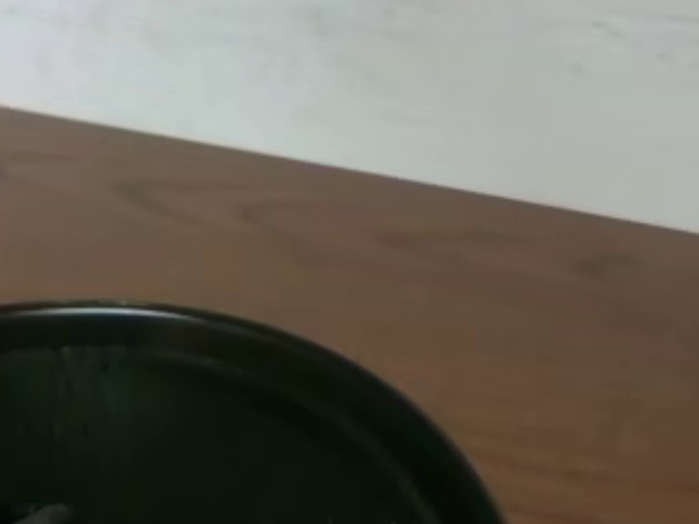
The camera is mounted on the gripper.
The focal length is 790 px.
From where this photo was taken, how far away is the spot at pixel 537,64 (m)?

~0.544 m

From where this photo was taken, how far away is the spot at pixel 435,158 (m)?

~0.599 m

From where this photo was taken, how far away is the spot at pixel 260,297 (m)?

~0.470 m

